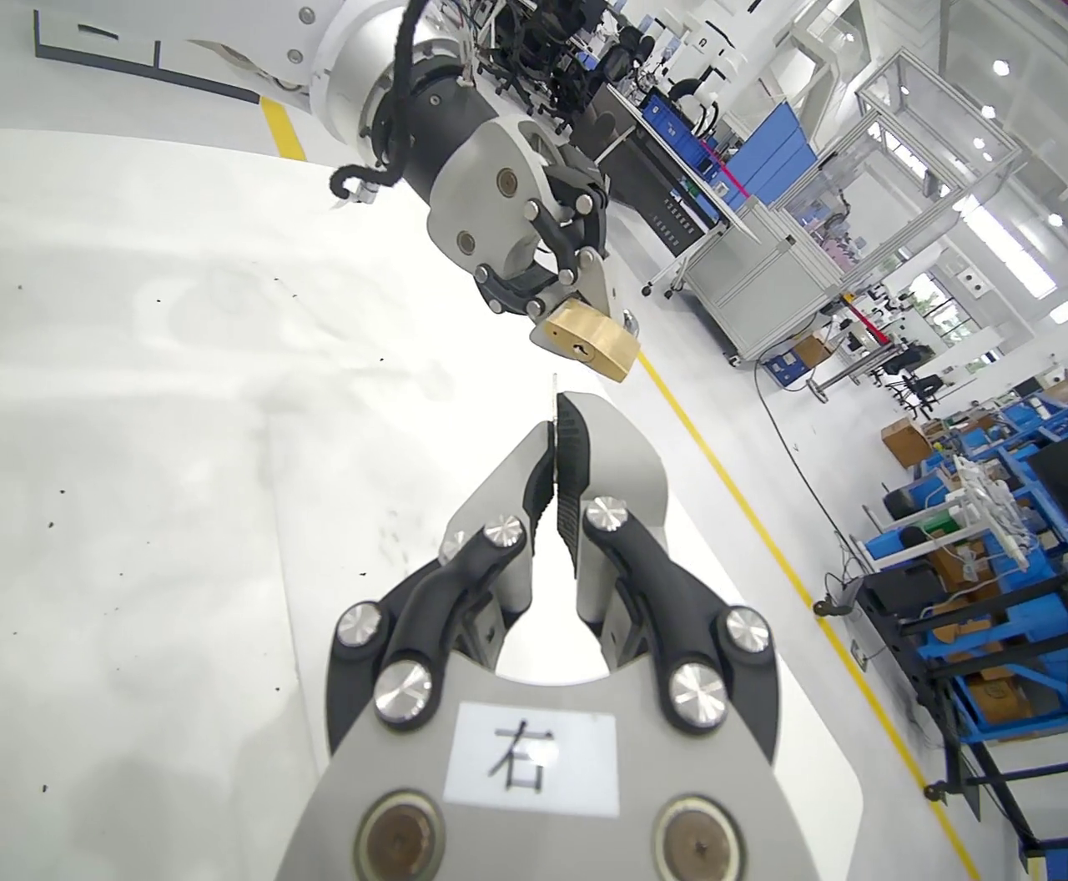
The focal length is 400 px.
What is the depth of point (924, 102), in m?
2.04
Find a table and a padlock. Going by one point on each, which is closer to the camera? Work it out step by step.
Table: pixel (168, 435), depth ≈ 25.7 cm
Padlock: pixel (588, 342), depth ≈ 18.8 cm
Comparison: 18.8 < 25.7
Closer to the camera: padlock
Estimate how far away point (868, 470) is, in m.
3.31
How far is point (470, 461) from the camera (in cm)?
37.7
